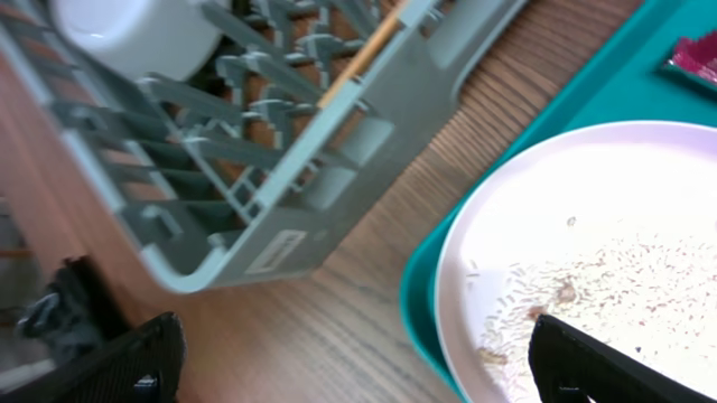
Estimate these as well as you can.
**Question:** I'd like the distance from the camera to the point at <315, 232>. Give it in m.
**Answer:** 0.212

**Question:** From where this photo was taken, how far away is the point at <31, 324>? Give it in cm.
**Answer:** 33.7

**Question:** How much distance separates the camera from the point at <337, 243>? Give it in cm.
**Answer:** 25.3

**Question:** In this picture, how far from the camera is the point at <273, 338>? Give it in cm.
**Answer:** 27.3

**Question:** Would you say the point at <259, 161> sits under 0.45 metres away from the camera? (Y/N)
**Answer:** Y.

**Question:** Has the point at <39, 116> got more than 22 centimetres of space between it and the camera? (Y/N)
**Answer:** Y.

